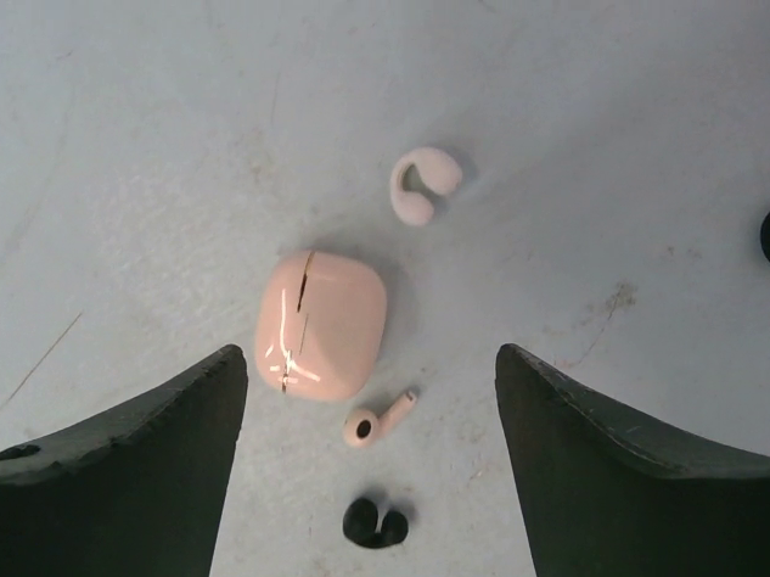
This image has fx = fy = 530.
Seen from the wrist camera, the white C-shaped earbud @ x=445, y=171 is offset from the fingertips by 2.7 centimetres right.
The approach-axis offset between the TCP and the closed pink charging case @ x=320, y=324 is 2.6 centimetres.
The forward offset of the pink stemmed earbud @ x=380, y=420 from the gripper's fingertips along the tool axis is 1.2 centimetres.
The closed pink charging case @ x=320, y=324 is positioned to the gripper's left.
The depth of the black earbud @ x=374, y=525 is 21.0 centimetres.
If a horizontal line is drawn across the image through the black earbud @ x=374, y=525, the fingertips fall above it.
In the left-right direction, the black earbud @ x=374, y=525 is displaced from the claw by 0.2 centimetres right.
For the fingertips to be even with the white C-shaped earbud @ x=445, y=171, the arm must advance 6.5 centimetres.
